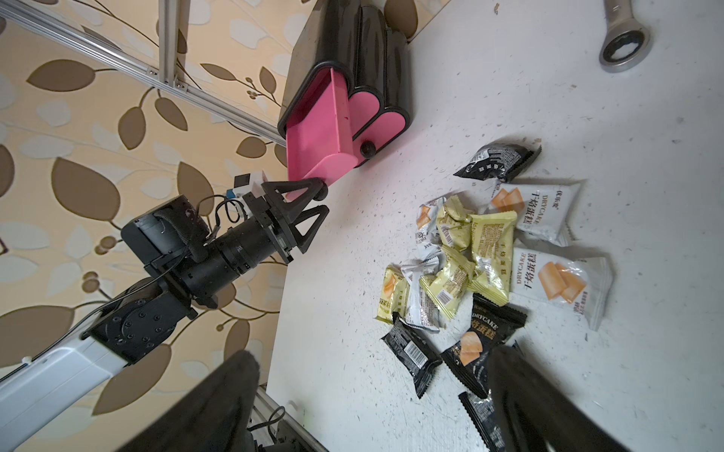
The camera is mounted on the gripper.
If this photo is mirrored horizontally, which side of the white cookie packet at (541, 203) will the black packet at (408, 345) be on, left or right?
Right
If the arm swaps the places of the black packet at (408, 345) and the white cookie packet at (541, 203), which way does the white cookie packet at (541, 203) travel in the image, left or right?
Left
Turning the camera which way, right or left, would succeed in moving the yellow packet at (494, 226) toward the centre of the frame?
Right
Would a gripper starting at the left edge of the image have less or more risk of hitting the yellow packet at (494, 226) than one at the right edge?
Less
